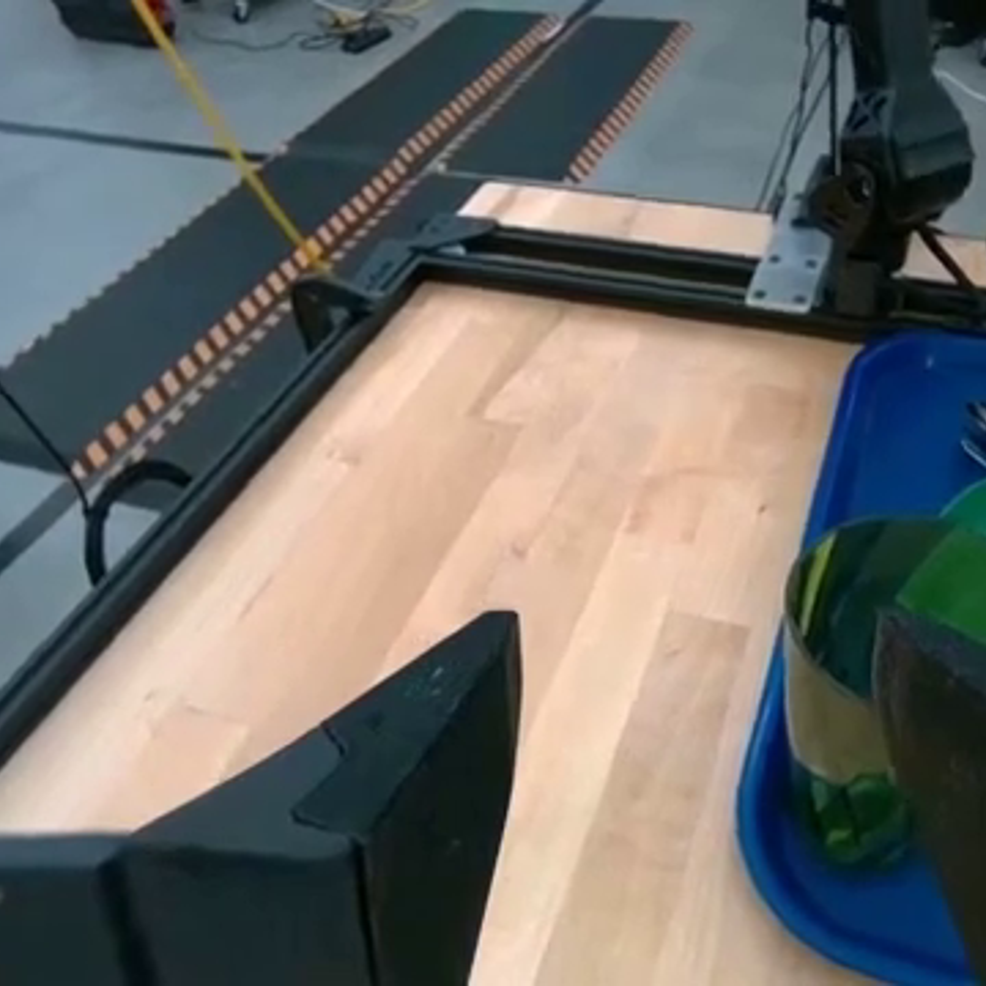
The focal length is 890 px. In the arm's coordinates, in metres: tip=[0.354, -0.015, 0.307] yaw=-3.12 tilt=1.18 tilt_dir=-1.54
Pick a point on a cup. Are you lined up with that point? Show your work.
Cup: at (927, 565)
Where the gripper would land if lowered vertically: below the image
Error right in the image ≈ 0.101 m
Error up in the image ≈ 0.161 m
Image right, in the arm's axes = (cos(yaw), sin(yaw)) = (cos(-3.12), sin(-3.12)) = (-1.000, -0.022)
Image up, in the arm's axes = (-sin(yaw), cos(yaw)) = (0.022, -1.000)
Move = error right * image right + error up * image up = 0.101 * (-1.000, -0.022) + 0.161 * (0.022, -1.000) = (-0.097, -0.163) m
New position = tip + move = (0.354, -0.015) + (-0.097, -0.163) = (0.257, -0.178) m
Length of the move = sqrt((-0.097)^2 + (-0.163)^2) = 0.190 m
Lined up (within 0.02 m)? 0.190 >= 0.02, so no
